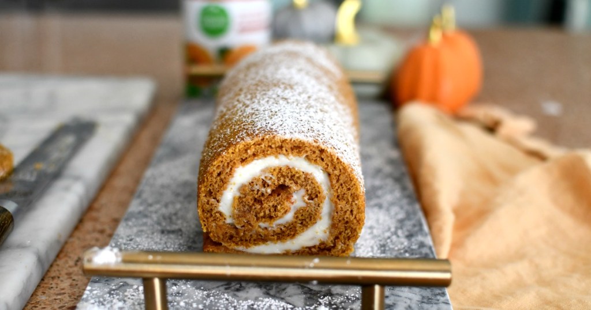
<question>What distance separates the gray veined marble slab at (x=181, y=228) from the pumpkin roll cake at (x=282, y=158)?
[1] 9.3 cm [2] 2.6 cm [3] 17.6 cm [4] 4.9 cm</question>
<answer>[1] 9.3 cm</answer>
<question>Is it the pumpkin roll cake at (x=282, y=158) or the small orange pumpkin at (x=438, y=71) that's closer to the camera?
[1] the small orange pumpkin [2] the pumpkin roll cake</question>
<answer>[2] the pumpkin roll cake</answer>
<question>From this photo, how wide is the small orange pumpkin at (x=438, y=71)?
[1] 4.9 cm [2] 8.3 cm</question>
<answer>[2] 8.3 cm</answer>
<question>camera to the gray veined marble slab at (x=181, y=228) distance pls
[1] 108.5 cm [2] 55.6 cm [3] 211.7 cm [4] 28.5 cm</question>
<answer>[2] 55.6 cm</answer>
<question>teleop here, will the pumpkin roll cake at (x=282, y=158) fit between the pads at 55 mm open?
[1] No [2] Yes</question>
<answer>[1] No</answer>
